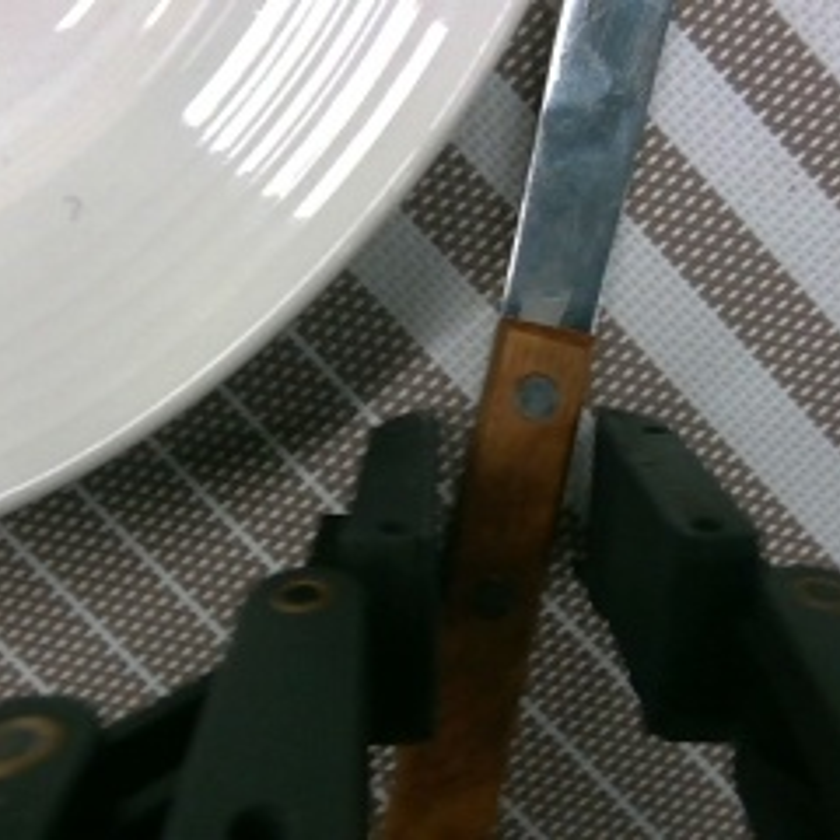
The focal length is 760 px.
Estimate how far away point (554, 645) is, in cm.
12.0
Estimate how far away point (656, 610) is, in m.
0.076
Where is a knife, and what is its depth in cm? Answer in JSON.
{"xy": [593, 120], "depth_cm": 10.5}
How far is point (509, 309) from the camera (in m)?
0.108
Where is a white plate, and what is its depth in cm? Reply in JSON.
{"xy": [50, 190], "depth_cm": 10.0}
